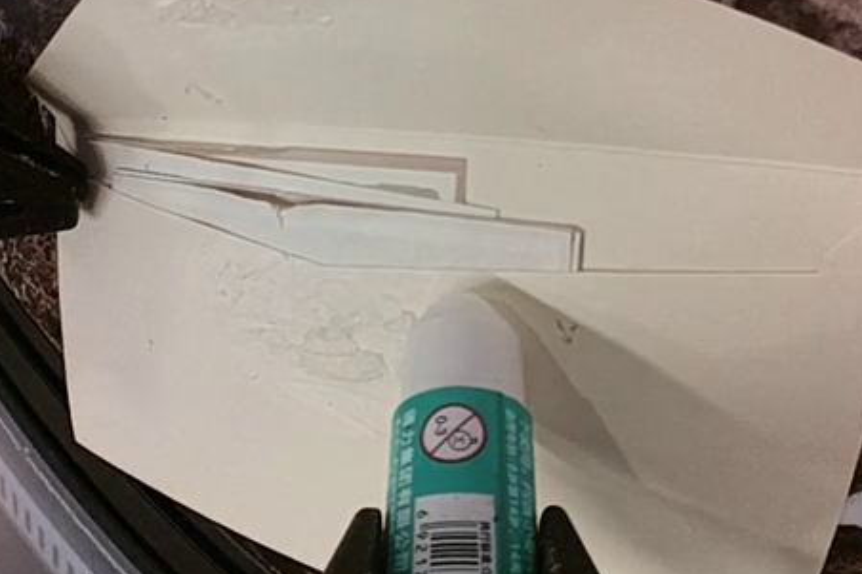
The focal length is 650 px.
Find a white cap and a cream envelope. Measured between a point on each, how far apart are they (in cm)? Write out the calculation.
White cap: at (460, 346), depth ≈ 10.6 cm
Cream envelope: at (727, 159), depth ≈ 10.0 cm
Difference across the image ≈ 5.3 cm
Depth difference = 10.6 - 10.0 = 0.6 cm
Total distance = √(difference across the image² + depth difference²) = √(5.3² + 0.6²) = 5.3 cm
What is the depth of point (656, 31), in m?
0.102
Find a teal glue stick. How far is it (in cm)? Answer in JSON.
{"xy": [460, 512], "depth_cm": 8.2}
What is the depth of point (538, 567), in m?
0.080
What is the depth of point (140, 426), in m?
0.172
